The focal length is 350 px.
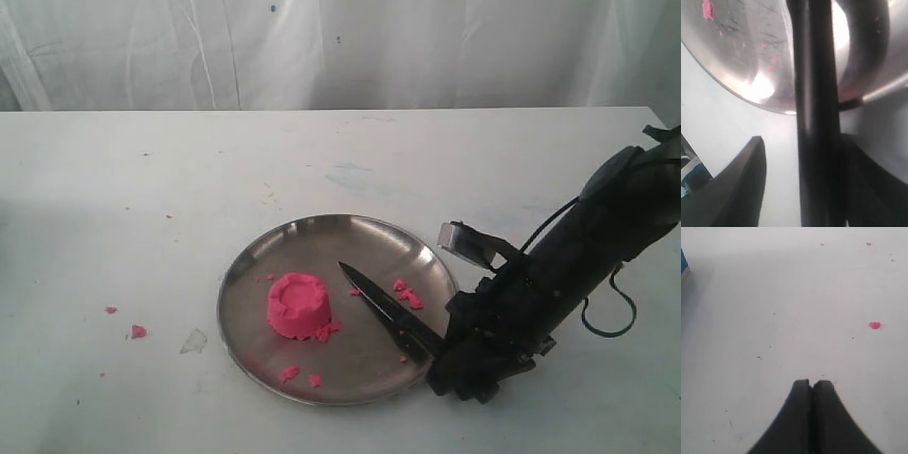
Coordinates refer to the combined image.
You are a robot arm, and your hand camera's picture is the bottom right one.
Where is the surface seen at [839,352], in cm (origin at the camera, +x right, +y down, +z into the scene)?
(4.1, 1.1, 32.1)

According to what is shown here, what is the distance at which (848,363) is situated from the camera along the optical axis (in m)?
0.311

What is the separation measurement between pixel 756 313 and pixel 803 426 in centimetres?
29.7

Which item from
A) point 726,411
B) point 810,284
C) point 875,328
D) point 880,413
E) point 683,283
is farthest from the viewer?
point 683,283

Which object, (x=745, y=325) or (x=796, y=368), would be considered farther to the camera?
(x=745, y=325)

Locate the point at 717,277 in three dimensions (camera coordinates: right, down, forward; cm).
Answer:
(-9.7, -8.0, 44.0)

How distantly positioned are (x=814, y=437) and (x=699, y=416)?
221mm

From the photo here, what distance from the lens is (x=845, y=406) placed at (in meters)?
0.281

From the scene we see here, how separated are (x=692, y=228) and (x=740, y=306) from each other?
24.1cm

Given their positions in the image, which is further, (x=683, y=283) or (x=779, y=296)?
(x=683, y=283)

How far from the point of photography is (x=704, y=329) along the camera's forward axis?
371mm

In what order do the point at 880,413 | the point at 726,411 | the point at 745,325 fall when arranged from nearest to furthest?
the point at 880,413 → the point at 726,411 → the point at 745,325

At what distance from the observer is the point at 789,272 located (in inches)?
16.76

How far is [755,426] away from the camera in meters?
0.281

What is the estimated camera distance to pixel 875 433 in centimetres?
26.2

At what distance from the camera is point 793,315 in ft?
1.205

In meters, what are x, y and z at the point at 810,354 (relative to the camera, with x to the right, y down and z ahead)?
(0.015, 0.013, 0.325)

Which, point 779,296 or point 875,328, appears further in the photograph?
point 779,296

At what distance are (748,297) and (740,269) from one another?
2.56 inches

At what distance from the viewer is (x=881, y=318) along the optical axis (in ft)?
1.134

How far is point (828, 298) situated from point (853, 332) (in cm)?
6.0

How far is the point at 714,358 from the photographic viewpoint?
1.111ft

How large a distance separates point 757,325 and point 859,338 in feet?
0.349
